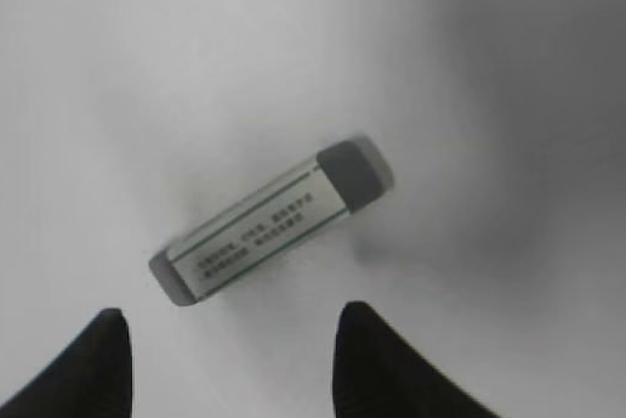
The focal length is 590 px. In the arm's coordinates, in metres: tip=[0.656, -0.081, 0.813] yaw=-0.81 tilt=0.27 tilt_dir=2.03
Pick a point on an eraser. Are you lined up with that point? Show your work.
Eraser: pixel (272, 221)
Going straight down, the gripper lands at: (271, 271)
Gap right in the picture ≈ 0.001 m
Gap up in the picture ≈ 0.017 m
Picture right, in the arm's axes = (cos(yaw), sin(yaw)) = (cos(-0.81), sin(-0.81)) = (0.689, -0.724)
Picture up, in the arm's axes = (-sin(yaw), cos(yaw)) = (0.724, 0.689)
Move = gap right × picture right + gap up × picture up = 0.001 × (0.689, -0.724) + 0.017 × (0.724, 0.689) = (0.013, 0.011) m
Goal = tip + move = (0.656, -0.081) + (0.013, 0.011) = (0.669, -0.070) m
Length of the move = √(0.013² + 0.011²) = 0.017 m
Lined up (within 0.02 m)? 0.017 < 0.02, so yes
